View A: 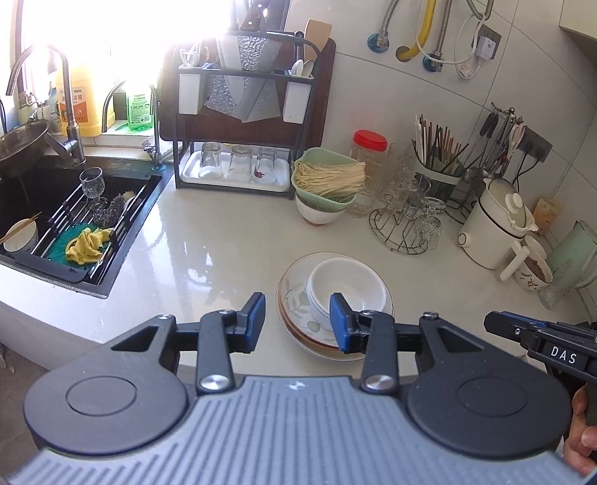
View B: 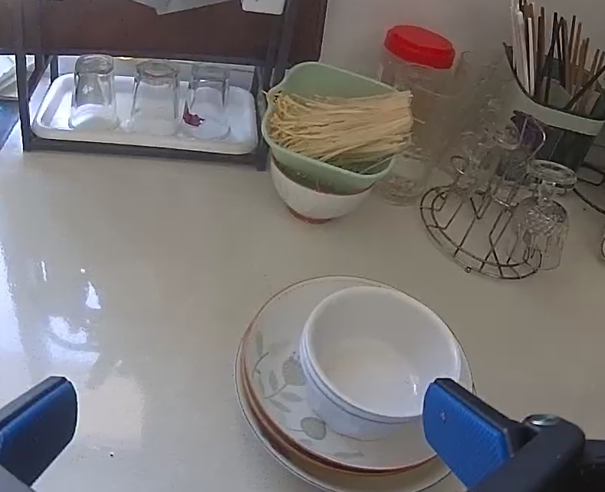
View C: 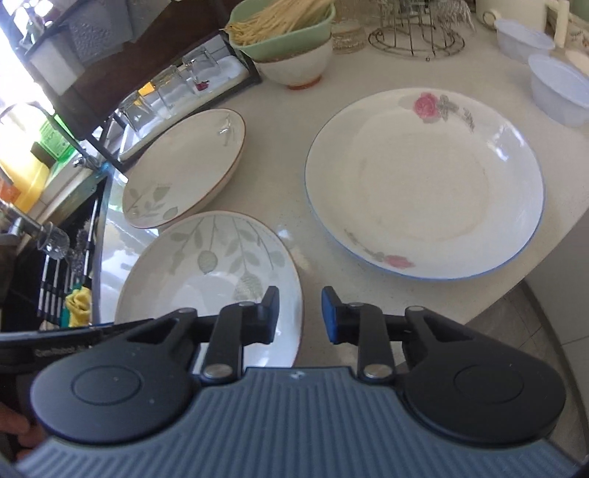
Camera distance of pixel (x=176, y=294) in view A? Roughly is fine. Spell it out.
Forty-two centimetres
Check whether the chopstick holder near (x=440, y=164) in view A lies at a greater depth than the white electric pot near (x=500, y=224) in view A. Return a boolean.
True
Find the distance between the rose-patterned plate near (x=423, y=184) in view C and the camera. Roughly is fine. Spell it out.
Twenty-two centimetres
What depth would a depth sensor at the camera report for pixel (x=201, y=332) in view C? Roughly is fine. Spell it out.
Eight centimetres
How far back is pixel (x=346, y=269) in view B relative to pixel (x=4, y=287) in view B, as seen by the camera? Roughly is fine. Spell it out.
Twelve centimetres
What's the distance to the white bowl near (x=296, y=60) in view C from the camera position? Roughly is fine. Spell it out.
Twenty-seven centimetres
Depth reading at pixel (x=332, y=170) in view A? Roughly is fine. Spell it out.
Fifty-six centimetres
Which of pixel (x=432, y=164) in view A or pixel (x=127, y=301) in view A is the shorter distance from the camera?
Pixel (x=127, y=301) in view A
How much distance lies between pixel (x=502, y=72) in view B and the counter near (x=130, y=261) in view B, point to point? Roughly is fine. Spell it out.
Fifty-three centimetres
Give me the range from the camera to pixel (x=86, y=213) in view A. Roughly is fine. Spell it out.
Sixty centimetres
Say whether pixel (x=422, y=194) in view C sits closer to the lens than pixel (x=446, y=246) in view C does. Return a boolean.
False
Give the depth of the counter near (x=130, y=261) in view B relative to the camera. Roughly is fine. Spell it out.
Fifty-three centimetres
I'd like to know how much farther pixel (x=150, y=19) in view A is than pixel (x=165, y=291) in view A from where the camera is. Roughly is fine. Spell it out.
Thirteen centimetres
